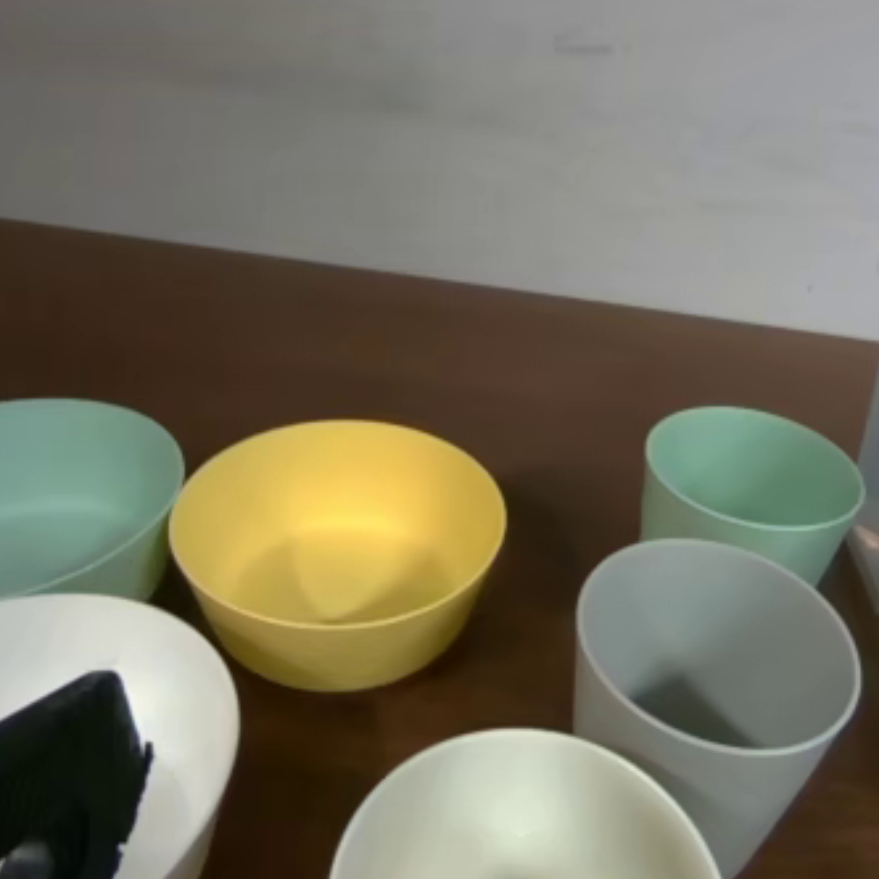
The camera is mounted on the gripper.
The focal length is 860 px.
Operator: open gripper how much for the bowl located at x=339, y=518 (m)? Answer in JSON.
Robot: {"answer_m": 0.115}
